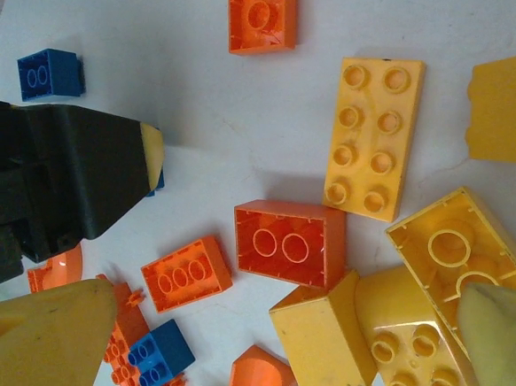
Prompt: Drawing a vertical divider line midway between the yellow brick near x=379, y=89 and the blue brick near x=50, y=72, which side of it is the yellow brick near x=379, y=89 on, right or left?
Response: right

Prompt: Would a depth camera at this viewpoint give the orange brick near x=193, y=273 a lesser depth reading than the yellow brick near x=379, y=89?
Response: no

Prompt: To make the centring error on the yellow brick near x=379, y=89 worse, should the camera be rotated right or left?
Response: left

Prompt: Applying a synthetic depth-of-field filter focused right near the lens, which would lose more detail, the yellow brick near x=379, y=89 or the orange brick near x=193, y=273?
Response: the orange brick

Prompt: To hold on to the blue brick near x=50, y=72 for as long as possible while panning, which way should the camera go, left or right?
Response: left

